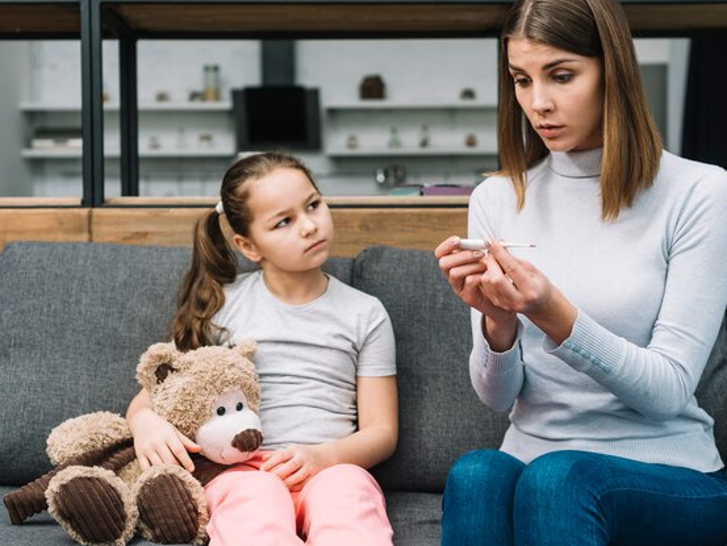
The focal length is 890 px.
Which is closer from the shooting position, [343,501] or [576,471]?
[576,471]

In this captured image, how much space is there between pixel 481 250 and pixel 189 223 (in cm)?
93

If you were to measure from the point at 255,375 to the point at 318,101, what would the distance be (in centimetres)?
481

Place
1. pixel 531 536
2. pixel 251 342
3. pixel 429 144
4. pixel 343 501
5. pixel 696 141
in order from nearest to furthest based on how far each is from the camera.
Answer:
pixel 531 536
pixel 343 501
pixel 251 342
pixel 696 141
pixel 429 144

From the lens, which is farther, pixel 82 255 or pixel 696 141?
pixel 696 141

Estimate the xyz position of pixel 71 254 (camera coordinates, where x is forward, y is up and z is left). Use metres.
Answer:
(1.72, 0.04, 0.56)

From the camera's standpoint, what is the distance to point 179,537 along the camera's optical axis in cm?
131

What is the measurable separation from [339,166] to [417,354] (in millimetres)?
4665

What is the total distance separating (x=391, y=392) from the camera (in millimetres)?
1590

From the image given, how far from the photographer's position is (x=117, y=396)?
1616 mm

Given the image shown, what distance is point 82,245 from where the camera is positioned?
1.75m

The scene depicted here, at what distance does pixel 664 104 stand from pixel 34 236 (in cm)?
514

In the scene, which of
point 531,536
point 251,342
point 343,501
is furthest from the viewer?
point 251,342

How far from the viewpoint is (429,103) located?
598cm

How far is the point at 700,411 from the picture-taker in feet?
4.34

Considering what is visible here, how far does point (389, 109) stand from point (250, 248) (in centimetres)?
476

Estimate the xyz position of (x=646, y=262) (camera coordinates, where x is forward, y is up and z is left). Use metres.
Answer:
(1.30, 0.02, -0.41)

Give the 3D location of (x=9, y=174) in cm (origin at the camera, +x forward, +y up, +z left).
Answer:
(583, 64, 230)

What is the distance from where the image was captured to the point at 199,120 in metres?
6.28

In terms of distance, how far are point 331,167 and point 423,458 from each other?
478cm

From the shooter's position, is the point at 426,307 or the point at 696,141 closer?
the point at 426,307

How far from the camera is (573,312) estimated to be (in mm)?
1133

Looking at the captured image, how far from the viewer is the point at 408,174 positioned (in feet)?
20.3
